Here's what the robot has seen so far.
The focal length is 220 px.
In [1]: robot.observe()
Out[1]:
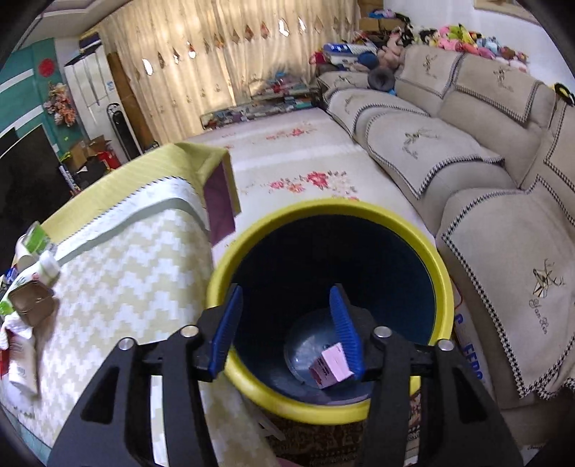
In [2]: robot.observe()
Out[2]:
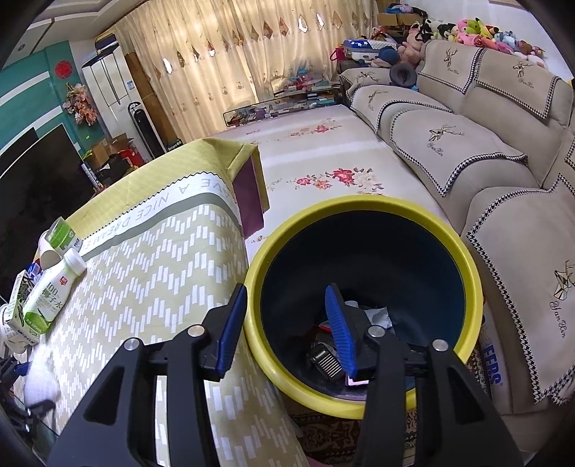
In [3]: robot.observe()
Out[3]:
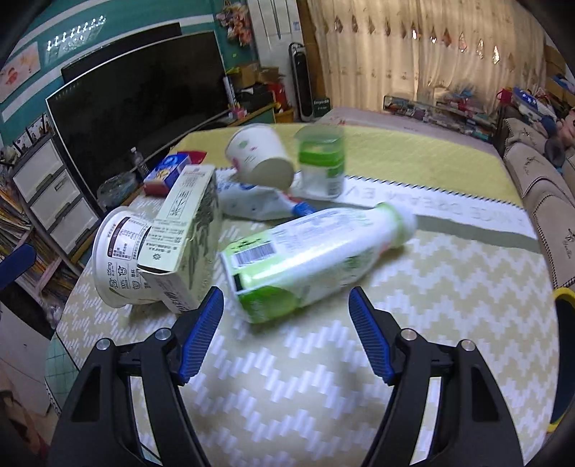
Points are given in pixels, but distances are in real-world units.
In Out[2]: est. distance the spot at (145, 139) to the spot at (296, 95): 1.71 m
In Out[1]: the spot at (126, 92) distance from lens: 1.68 m
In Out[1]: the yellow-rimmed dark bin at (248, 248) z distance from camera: 0.24 m
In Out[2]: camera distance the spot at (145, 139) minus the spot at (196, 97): -0.30 m
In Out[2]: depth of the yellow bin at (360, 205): 0.25 m
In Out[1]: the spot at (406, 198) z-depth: 0.92 m
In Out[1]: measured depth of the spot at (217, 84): 2.11 m
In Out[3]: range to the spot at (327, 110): 2.27 m
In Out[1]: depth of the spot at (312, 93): 2.00 m
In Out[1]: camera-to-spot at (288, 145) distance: 1.47 m
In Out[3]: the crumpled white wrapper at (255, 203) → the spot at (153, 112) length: 1.64 m
